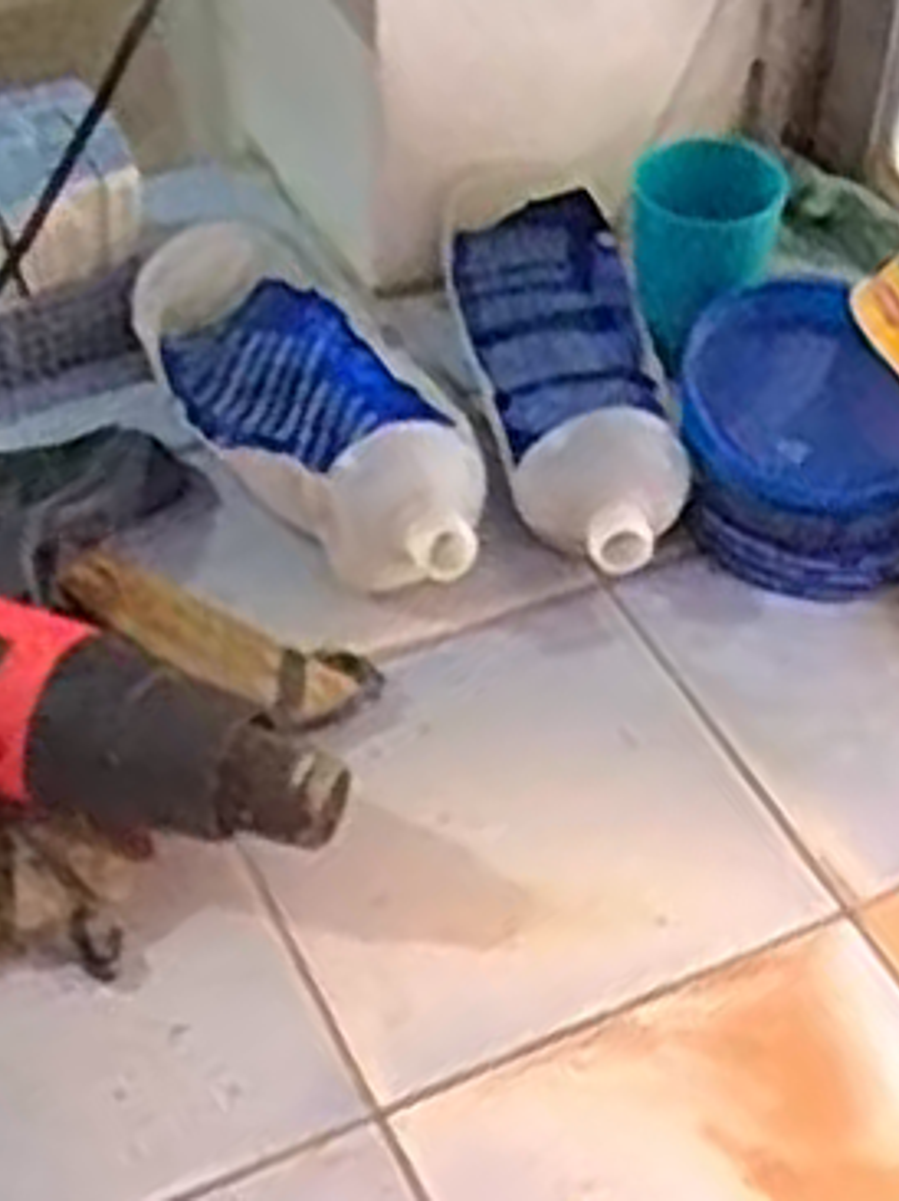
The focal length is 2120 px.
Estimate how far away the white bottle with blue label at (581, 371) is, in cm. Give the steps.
Endpoints: (503, 168), (628, 574)
Physical size ≈ 19.9 cm
Apparent size = sqrt((628 - 503)^2 + (574 - 168)^2) = 425 px
Distance = focal length * physical size / apparent size = 2120 * 19.9 / 425 = 99.3 cm
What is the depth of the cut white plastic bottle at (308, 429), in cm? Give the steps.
Endpoints: (153, 250), (473, 567)
Physical size ≈ 20.6 cm
Apparent size = sqrt((473 - 153)^2 + (567 - 250)^2) = 450 px
Distance = focal length * physical size / apparent size = 2120 * 20.6 / 450 = 97.0 cm
